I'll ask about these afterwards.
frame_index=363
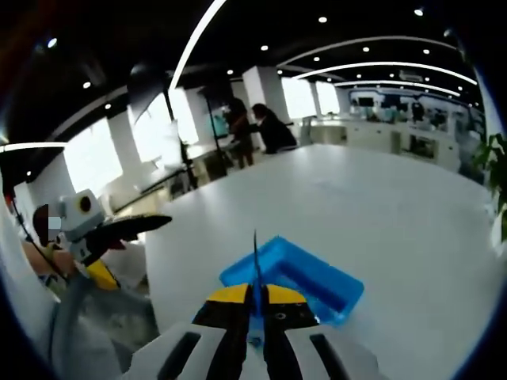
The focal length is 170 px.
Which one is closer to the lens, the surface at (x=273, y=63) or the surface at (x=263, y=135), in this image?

surface at (x=263, y=135)

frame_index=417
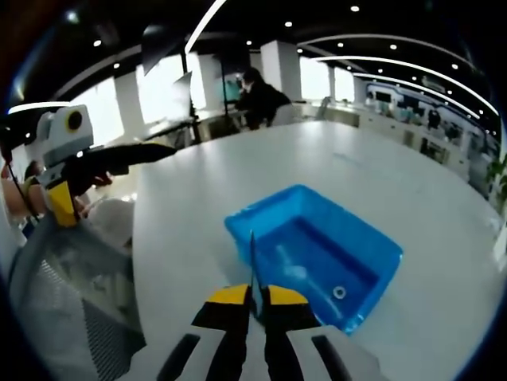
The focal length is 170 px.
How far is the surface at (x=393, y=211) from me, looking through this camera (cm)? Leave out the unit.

23.5

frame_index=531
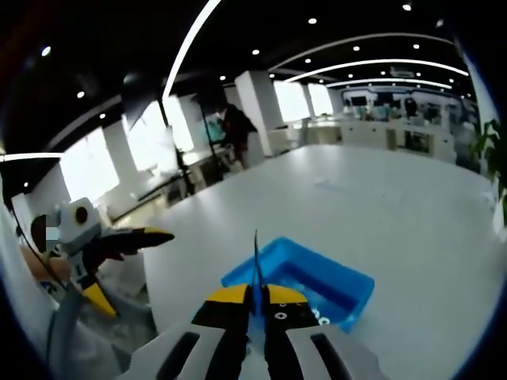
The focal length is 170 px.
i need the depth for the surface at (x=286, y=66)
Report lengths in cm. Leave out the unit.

319.2

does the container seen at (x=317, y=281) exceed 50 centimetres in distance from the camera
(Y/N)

N

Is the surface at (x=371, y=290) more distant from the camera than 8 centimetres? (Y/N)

Y

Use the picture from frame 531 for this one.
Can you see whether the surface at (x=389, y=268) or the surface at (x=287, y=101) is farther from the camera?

surface at (x=287, y=101)

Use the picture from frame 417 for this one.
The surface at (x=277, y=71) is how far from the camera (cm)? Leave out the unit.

293.6

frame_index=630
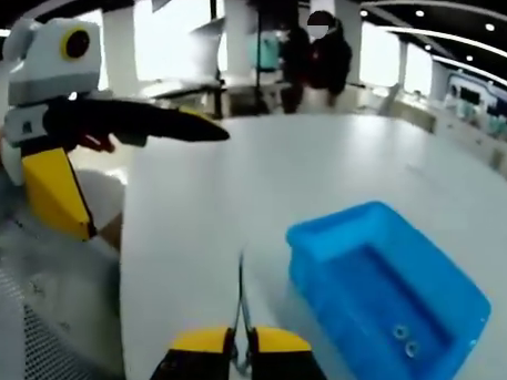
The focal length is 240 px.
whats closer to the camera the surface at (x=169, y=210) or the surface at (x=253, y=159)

surface at (x=169, y=210)

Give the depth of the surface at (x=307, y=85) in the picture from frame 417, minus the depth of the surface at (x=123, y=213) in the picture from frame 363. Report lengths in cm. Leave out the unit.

87.7

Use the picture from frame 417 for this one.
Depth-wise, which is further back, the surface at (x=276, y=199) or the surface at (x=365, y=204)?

surface at (x=365, y=204)

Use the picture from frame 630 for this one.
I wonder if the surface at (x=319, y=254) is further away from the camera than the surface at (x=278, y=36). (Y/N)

N

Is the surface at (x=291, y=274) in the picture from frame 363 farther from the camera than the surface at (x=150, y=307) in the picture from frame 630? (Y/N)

Y

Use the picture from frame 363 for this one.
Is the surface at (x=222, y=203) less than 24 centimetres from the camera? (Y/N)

N

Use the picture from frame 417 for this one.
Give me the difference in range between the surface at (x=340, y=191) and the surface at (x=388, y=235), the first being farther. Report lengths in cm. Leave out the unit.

11.0

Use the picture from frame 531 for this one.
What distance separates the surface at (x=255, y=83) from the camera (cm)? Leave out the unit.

302.0

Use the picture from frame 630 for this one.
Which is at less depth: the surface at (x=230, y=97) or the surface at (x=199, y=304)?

surface at (x=199, y=304)

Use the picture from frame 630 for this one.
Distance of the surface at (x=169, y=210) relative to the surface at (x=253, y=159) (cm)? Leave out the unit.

20.8

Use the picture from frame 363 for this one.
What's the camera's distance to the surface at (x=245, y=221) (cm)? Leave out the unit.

44.4

